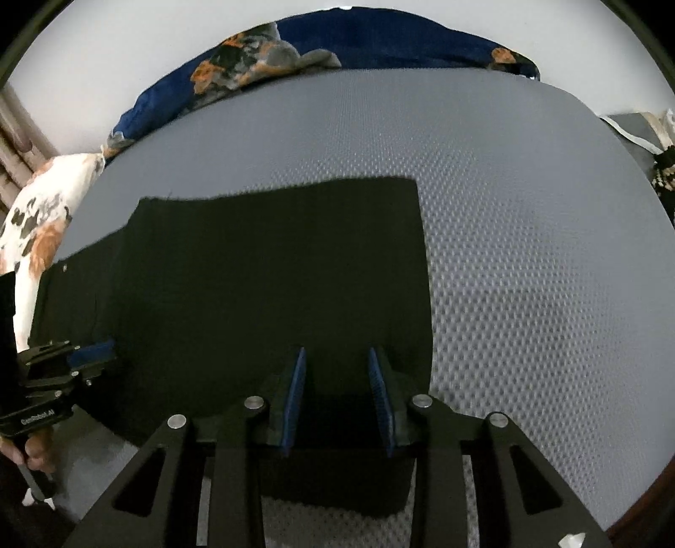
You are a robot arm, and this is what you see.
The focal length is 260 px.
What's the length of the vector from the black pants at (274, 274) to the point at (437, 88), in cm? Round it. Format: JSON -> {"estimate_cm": 32}
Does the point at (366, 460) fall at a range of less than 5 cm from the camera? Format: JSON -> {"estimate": false}
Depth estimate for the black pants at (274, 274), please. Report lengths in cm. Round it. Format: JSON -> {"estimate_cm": 15}
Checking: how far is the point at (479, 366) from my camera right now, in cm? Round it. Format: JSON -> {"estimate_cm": 12}
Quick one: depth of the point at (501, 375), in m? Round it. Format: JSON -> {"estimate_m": 0.11}
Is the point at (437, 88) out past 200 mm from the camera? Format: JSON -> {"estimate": true}
